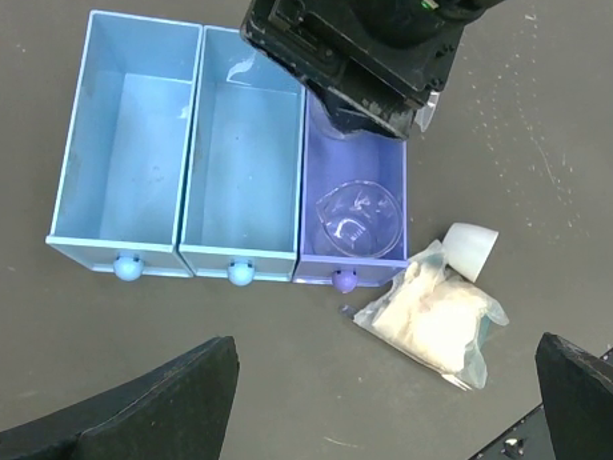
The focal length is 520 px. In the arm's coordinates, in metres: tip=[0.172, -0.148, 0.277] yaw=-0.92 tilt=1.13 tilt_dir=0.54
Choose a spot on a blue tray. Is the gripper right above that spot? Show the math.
Blue tray: pixel (115, 222)
Where the gripper would land: (310, 388)
Gap right in the picture ≈ -0.152 m
Gap up in the picture ≈ 0.121 m
Picture right, in the arm's axes = (cos(yaw), sin(yaw)) = (cos(-0.92), sin(-0.92)) = (0.606, -0.796)
Picture up, in the arm's axes = (-sin(yaw), cos(yaw)) = (0.796, 0.606)
Move = gap right × picture right + gap up × picture up = -0.152 × (0.606, -0.796) + 0.121 × (0.796, 0.606) = (0.004, 0.194) m
Target = tip + move = (0.172, -0.148) + (0.004, 0.194) = (0.176, 0.046) m
Length of the move = √(0.004² + 0.194²) = 0.194 m
Lined up (within 0.02 m)? 0.194 ≥ 0.02, so no
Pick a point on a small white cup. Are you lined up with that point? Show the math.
Small white cup: pixel (468, 244)
Where the gripper would land: (310, 388)
Gap right in the picture ≈ 0.119 m
Gap up in the picture ≈ 0.114 m
Picture right, in the arm's axes = (cos(yaw), sin(yaw)) = (cos(-0.92), sin(-0.92)) = (0.606, -0.796)
Picture up, in the arm's axes = (-sin(yaw), cos(yaw)) = (0.796, 0.606)
Move = gap right × picture right + gap up × picture up = 0.119 × (0.606, -0.796) + 0.114 × (0.796, 0.606) = (0.163, -0.026) m
Target = tip + move = (0.172, -0.148) + (0.163, -0.026) = (0.335, -0.174) m
Length of the move = √(0.163² + (-0.026)²) = 0.165 m
Lined up (within 0.02 m)? 0.165 ≥ 0.02, so no
